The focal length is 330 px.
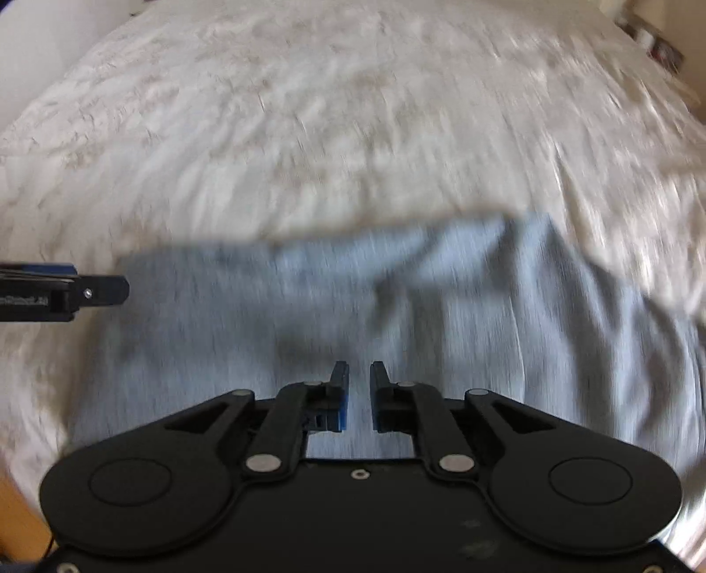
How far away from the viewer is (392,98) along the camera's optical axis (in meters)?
0.291

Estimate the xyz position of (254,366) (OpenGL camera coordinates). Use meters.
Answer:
(-0.061, -0.043, -0.187)

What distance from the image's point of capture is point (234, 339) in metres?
0.191

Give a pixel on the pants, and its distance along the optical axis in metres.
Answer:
(308,318), 0.197 metres

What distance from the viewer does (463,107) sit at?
28.8 centimetres

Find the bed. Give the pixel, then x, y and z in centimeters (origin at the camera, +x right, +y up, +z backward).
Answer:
[308, 110], at (-4.8, 18.0, -28.2)

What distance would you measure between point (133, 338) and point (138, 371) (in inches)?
0.98

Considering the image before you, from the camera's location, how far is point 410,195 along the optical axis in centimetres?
23.7

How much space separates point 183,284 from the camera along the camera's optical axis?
0.673 ft

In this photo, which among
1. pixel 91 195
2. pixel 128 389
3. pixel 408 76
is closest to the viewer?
pixel 128 389

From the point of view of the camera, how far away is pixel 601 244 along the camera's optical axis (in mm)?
221

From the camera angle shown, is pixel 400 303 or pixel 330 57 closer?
pixel 400 303

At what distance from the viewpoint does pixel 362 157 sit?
25.3cm

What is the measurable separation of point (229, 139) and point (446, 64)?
28.2 cm

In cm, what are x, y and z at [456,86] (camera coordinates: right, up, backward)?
(11.2, 23.7, -30.6)

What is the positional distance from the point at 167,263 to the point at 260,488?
212 millimetres

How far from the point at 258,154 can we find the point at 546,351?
0.885 ft

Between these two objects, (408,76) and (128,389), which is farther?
(408,76)

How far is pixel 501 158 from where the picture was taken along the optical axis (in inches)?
10.12
